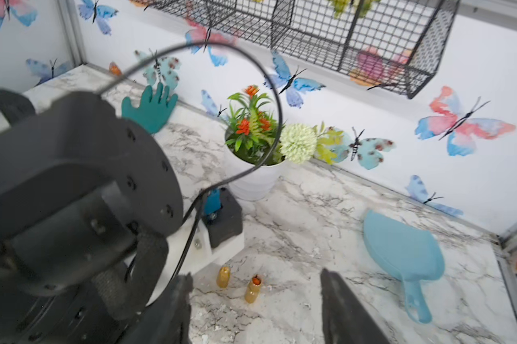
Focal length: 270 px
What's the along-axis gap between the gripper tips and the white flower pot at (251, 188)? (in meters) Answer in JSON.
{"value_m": 0.344}
